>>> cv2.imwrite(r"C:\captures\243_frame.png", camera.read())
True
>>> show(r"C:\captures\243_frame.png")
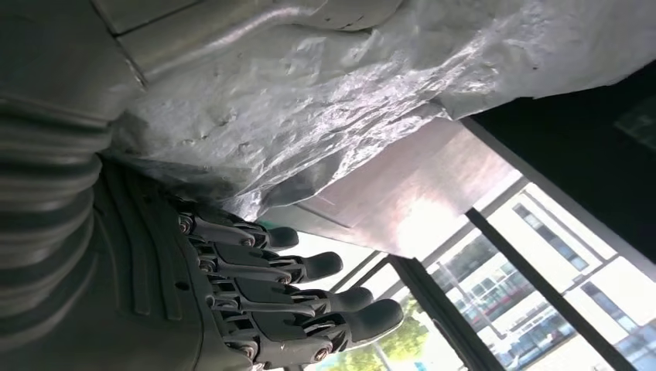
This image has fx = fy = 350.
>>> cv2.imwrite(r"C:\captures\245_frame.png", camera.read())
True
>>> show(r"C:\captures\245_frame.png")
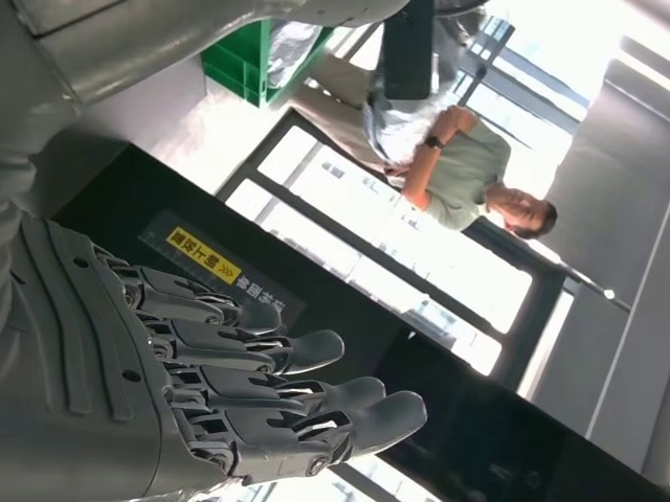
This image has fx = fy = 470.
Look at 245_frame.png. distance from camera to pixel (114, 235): 513mm
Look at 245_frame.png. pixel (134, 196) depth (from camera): 530mm
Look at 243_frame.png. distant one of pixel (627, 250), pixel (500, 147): pixel (500, 147)
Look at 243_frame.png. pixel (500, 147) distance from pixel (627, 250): 100mm
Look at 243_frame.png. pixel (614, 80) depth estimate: 227mm
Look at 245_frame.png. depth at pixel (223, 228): 540mm
